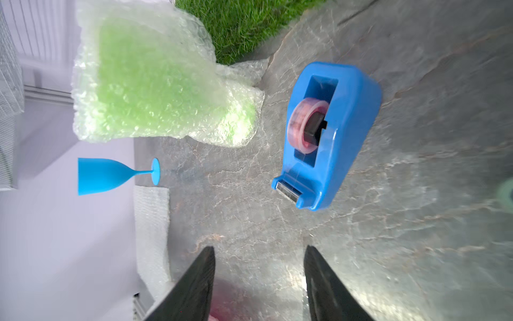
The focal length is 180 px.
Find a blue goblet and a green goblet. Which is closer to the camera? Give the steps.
Blue goblet: pixel (102, 175), depth ~ 42.8 cm
Green goblet: pixel (155, 83), depth ~ 14.7 cm
Depths: 14.7 < 42.8
Closer: green goblet
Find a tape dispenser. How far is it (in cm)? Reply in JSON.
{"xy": [341, 133], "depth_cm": 12.9}
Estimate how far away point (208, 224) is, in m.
0.33
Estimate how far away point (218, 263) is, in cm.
30.9
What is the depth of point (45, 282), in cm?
56.3
